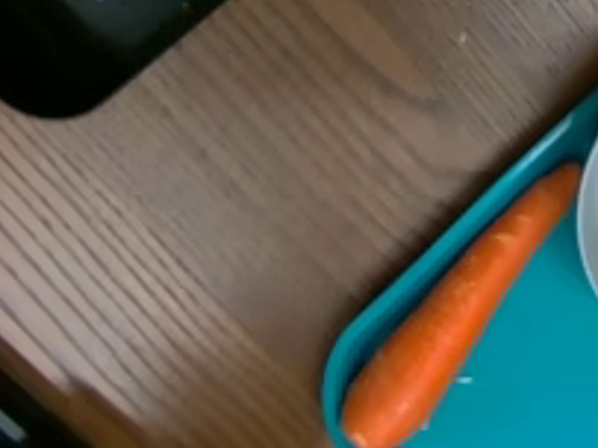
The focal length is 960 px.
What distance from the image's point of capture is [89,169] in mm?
379

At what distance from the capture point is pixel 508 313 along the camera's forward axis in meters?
0.378

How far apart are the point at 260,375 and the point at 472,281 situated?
0.099m

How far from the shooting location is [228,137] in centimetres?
36.9

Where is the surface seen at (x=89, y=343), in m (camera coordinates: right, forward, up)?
(-0.080, 0.402, -0.046)

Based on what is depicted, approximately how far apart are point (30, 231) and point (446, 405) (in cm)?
17.7

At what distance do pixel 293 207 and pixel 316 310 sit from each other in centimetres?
4.4

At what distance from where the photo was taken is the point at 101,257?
15.34 inches

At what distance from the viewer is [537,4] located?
34.0cm

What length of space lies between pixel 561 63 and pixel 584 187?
0.051m

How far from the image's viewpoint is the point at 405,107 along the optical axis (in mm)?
358

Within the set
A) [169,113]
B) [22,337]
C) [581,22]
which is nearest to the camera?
[581,22]

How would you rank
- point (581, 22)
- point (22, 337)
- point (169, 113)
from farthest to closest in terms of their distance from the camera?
point (22, 337) → point (169, 113) → point (581, 22)

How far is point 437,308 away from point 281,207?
2.81 inches

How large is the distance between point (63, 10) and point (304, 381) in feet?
0.559

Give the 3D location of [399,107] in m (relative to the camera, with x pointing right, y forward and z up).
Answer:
(0.038, 0.358, 0.044)

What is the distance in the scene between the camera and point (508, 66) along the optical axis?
349 millimetres

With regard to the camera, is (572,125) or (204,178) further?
(204,178)

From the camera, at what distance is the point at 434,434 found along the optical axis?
399mm

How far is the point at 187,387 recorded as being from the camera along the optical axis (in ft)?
1.327

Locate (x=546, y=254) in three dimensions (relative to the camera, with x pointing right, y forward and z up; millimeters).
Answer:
(98, 368, -12)
